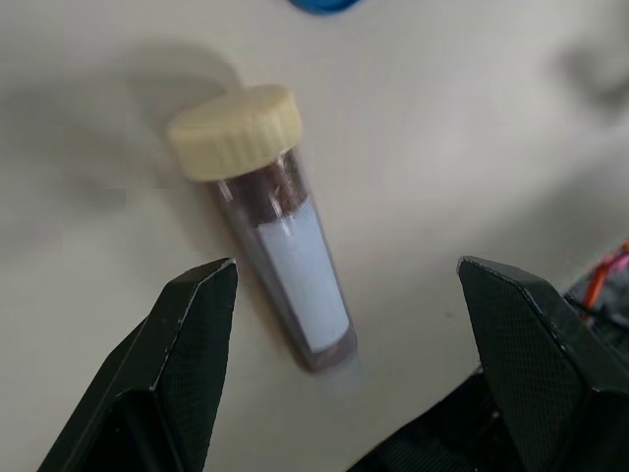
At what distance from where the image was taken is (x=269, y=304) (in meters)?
0.158

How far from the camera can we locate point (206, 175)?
107 mm

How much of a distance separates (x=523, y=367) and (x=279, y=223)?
7.6 cm

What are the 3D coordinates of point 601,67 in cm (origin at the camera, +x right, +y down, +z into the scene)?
(15.4, -9.1, 20.5)

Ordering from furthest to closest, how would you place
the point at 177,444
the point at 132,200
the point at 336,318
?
the point at 336,318 > the point at 132,200 > the point at 177,444

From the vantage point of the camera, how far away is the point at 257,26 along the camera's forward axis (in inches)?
4.63

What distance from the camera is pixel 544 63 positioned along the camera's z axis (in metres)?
0.183

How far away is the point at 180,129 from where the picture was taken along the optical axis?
0.104 meters

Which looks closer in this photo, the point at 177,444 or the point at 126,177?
the point at 177,444

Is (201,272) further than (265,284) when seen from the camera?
No

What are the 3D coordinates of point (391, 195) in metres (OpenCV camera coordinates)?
(0.033, -0.018, 0.168)

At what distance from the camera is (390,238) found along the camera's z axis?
177mm

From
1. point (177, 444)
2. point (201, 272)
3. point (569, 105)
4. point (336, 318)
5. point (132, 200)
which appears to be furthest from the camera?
point (569, 105)

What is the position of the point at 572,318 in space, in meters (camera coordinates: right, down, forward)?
(0.045, 0.014, 0.067)

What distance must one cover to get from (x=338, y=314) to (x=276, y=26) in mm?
105

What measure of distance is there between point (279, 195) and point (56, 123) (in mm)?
62

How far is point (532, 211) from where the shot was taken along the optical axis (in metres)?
0.225

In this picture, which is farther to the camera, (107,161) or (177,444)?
(107,161)

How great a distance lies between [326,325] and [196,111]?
0.297 feet

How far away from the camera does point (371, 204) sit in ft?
0.540

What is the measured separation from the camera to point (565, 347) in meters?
0.062

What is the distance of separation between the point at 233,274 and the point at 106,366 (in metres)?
0.048
